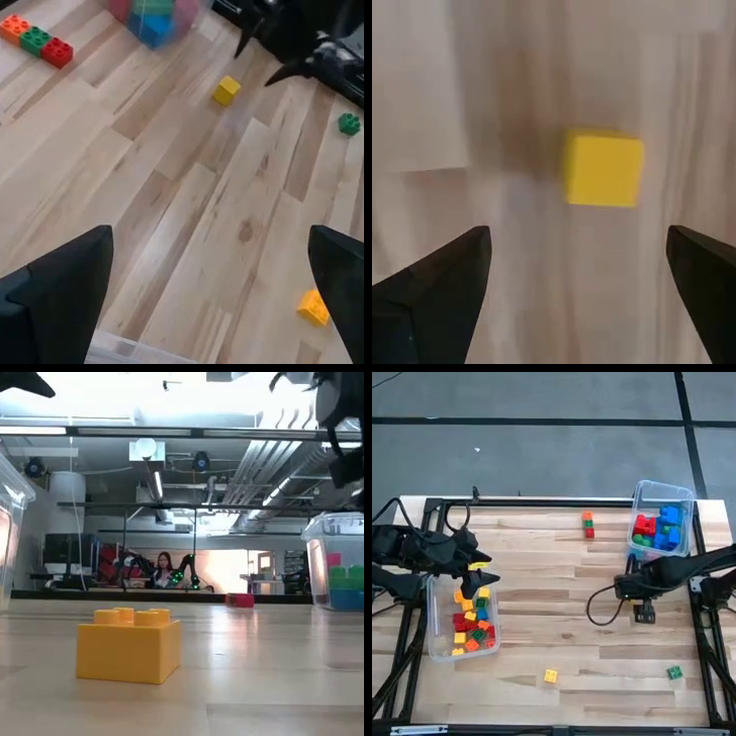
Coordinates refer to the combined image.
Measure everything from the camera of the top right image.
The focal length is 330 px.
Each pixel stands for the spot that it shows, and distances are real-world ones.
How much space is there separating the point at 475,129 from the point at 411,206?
0.166 ft

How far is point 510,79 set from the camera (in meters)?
0.154

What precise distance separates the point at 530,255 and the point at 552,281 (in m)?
0.021

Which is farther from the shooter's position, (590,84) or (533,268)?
(533,268)

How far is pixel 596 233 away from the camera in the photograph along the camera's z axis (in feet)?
0.589

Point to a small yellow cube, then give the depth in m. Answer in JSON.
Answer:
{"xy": [603, 169], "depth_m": 0.137}

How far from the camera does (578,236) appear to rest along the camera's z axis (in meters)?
0.179

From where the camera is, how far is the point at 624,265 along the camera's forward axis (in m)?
0.187

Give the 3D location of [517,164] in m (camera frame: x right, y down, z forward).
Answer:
(-0.018, -0.009, 0.165)

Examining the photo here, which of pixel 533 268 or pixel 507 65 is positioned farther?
pixel 533 268

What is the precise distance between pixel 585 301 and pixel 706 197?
3.54 inches

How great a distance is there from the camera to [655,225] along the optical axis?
0.599 ft

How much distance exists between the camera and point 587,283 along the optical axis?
7.38 inches

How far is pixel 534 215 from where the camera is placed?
173 millimetres

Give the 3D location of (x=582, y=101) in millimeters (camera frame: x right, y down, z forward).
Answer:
(14, -39, 160)

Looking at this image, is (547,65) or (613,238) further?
(613,238)

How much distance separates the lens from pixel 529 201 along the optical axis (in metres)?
0.170

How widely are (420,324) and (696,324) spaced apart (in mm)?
72
